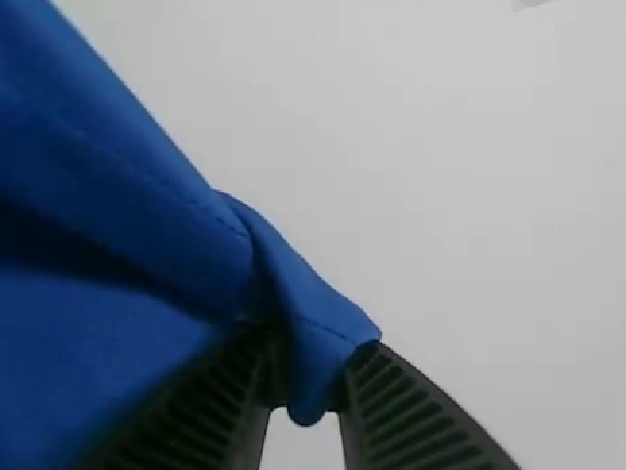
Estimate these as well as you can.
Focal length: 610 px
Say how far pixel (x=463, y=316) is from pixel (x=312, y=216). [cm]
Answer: 10.4 cm.
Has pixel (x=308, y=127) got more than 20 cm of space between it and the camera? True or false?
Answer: True.
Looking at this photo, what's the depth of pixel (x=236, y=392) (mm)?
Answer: 106 mm.
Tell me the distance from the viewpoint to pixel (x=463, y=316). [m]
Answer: 0.348 m.
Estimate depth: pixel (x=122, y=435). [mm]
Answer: 90 mm.
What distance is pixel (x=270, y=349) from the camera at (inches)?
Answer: 4.7 in.
